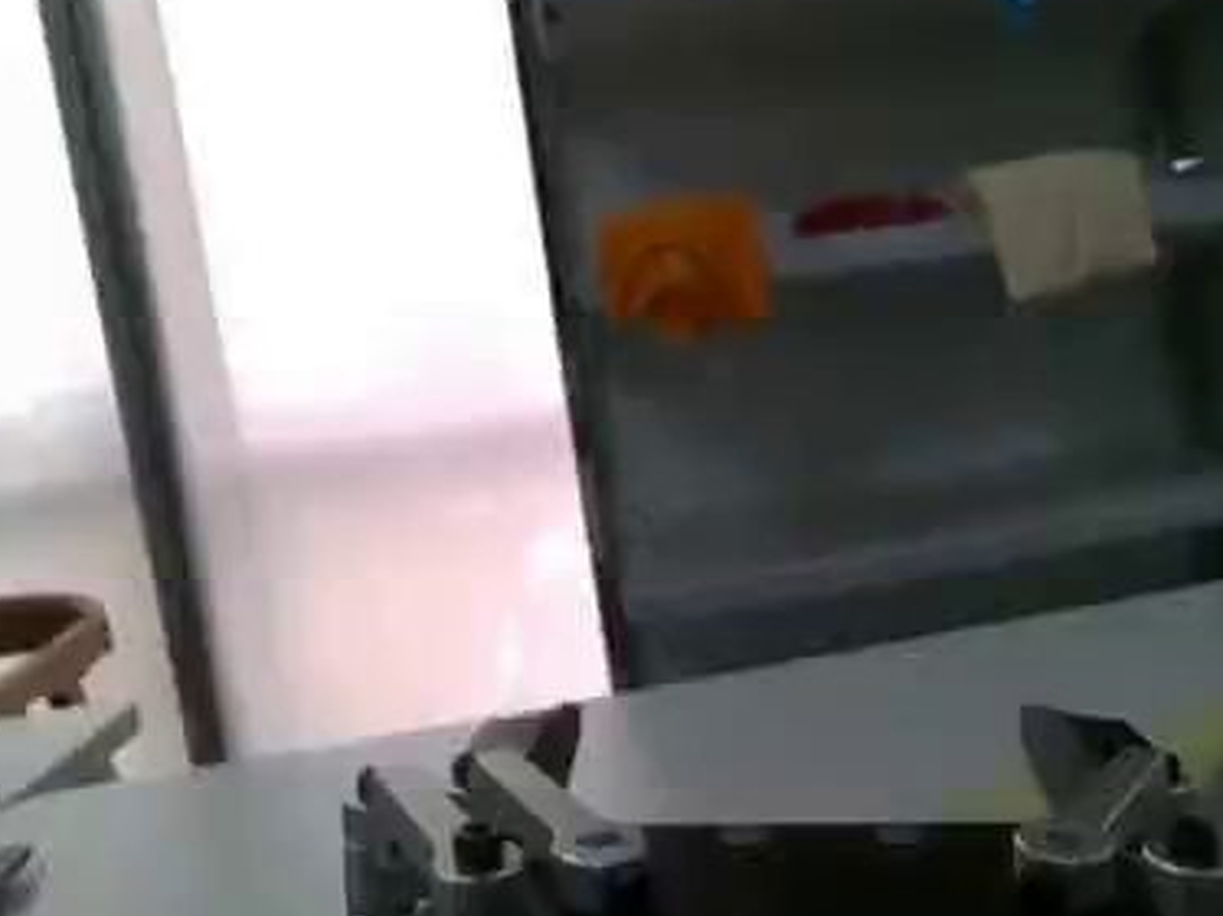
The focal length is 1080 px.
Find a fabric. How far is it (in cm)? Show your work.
Position in the image: (1064, 211)
Edges: (990, 236), (1147, 204)
Size in pixels = √((1147 − 990)² + (236 − 204)²) = 160 px
True size ≈ 19.6 cm
Distance = focal length × true size ÷ size in pixels = 1080 × 19.6 ÷ 160 = 132.3 cm
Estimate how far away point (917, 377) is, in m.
1.62
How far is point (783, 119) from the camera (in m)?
1.60
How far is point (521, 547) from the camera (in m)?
1.78
